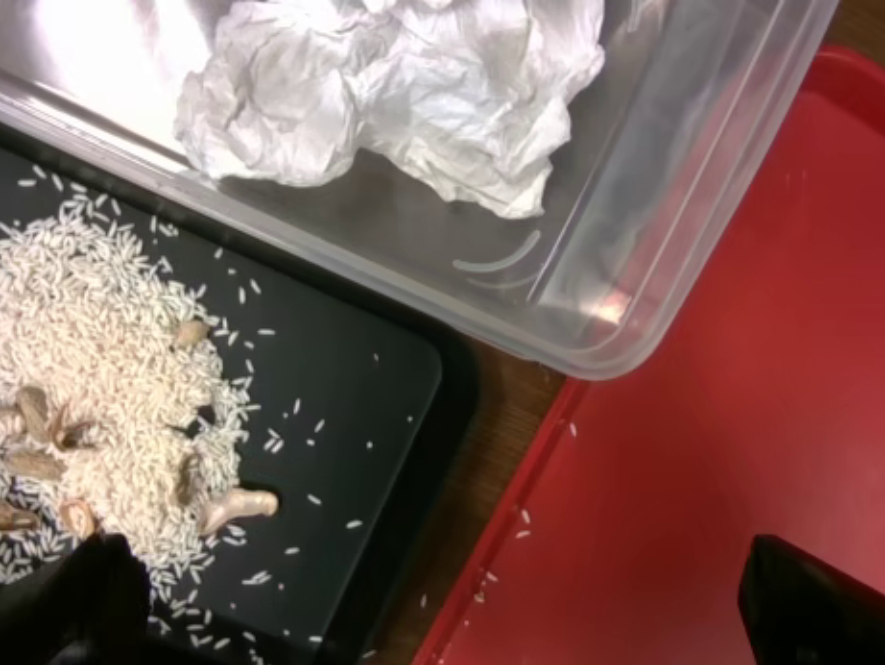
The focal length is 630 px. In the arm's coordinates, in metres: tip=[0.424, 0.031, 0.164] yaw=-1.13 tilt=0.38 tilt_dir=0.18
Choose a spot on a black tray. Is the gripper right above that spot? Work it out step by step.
Black tray: pixel (359, 358)
Spot straight below the gripper: (401, 391)
Offset right in the image ~ -0.018 m
Offset up in the image ~ 0.014 m
Image right, in the arm's axes = (cos(yaw), sin(yaw)) = (cos(-1.13), sin(-1.13)) = (0.427, -0.904)
Image up, in the arm's axes = (-sin(yaw), cos(yaw)) = (0.904, 0.427)
Move = offset right * image right + offset up * image up = -0.018 * (0.427, -0.904) + 0.014 * (0.904, 0.427) = (0.005, 0.022) m
Target = tip + move = (0.424, 0.031) + (0.005, 0.022) = (0.429, 0.053) m
Length of the move = sqrt(0.005**2 + 0.022**2) = 0.023 m
Lined up (within 0.02 m)? 0.023 >= 0.02, so no
